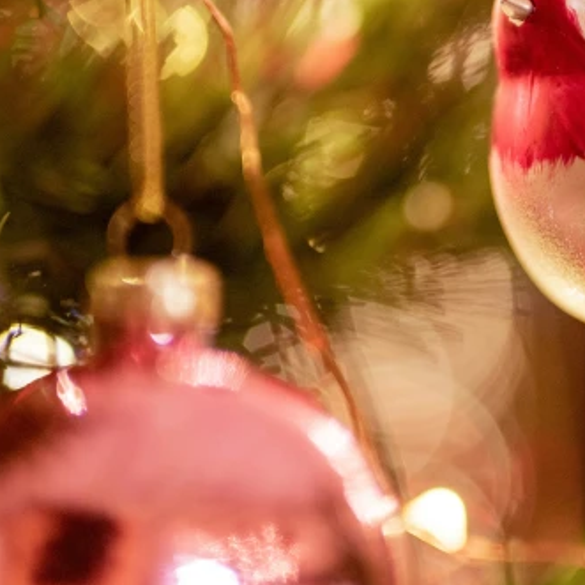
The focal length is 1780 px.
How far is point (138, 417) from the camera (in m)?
0.240
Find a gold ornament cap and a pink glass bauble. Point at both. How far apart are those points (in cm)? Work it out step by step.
Gold ornament cap: pixel (154, 297), depth: about 25.4 cm
Pink glass bauble: pixel (168, 465), depth: about 23.6 cm
Gap in the image plane: about 2.1 cm
Depth gap = 25.4 - 23.6 = 1.8 cm
Straight-line distance = sqrt(gap in the image plane^2 + depth gap^2) = sqrt(2.1^2 + 1.8^2) = 2.8 cm
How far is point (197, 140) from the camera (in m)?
0.315
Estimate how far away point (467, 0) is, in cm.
34.1
